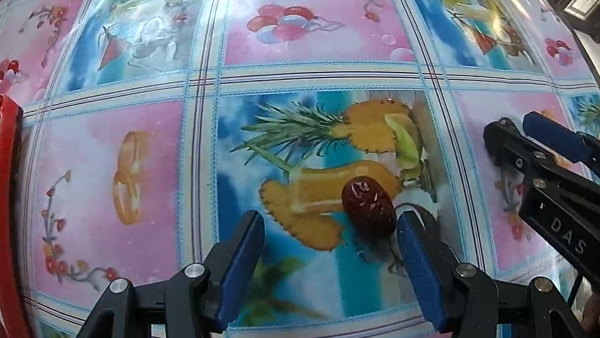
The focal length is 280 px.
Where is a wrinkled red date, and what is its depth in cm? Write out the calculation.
Pixel: (367, 205)
Opposite edges: (350, 220), (388, 197)
Size in the image = √((388 - 350)² + (220 - 197)²) = 44 px
Physical size ≈ 2.1 cm
Depth = focal length × physical size / size in the image = 280 × 2.1 / 44 = 13.4 cm
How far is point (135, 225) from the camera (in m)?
0.116
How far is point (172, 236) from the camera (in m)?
0.118
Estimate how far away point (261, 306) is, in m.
0.113
